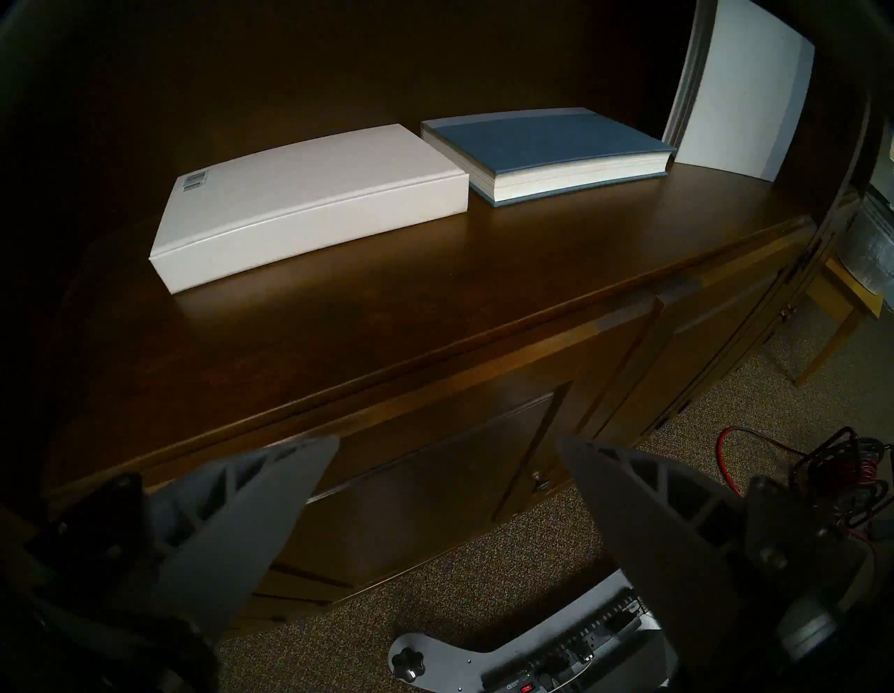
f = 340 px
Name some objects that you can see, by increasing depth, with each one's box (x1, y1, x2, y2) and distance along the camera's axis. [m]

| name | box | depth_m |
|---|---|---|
| white book | [149, 124, 468, 293] | 0.215 |
| wooden cabinet | [256, 294, 653, 610] | 0.269 |
| blue book | [422, 108, 674, 206] | 0.286 |
| wooden cabinet | [583, 224, 812, 445] | 0.295 |
| wooden cabinet | [224, 593, 331, 639] | 0.421 |

